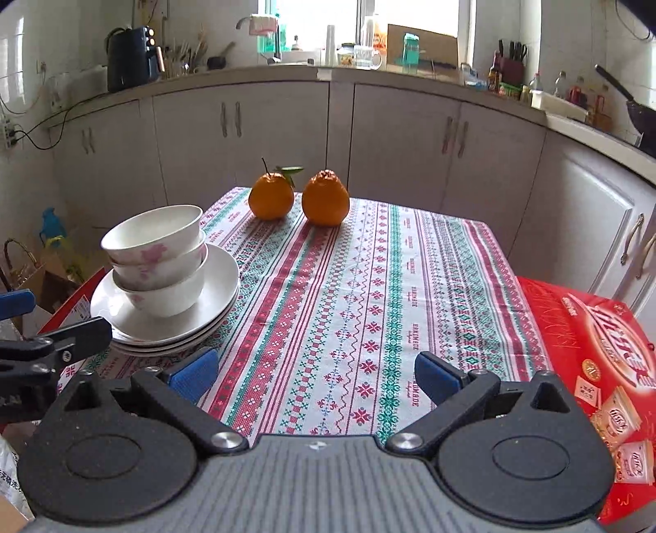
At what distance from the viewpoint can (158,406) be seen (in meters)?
0.067

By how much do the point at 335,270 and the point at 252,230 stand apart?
0.559ft

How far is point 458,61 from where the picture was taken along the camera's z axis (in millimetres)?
1058

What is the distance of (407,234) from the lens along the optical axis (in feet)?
1.682

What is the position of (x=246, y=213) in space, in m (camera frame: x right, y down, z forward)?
(-0.130, -0.125, 0.543)

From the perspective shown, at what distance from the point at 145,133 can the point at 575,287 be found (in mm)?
1722

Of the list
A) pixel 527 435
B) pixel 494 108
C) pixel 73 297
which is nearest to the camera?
pixel 527 435

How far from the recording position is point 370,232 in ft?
1.672

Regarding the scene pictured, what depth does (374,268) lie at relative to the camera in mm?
426

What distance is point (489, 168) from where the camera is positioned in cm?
97.2

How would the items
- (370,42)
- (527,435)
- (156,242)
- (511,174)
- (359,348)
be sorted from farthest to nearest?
(370,42) > (511,174) > (359,348) > (156,242) > (527,435)

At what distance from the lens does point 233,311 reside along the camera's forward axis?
1.145 feet

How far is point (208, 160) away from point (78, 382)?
1.257m

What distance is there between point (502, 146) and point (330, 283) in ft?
3.227

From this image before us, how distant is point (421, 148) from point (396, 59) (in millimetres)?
540

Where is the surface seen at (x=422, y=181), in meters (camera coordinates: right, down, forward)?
(0.396, -0.377, 1.066)

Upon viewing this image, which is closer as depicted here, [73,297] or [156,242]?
[156,242]

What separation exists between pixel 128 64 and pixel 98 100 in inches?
9.01

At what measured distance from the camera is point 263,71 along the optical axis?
2.871 feet

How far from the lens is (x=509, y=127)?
0.854 m

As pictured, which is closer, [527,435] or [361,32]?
[527,435]

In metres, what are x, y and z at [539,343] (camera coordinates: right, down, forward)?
(0.288, 0.080, 0.313)

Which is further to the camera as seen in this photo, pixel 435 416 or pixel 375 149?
pixel 375 149
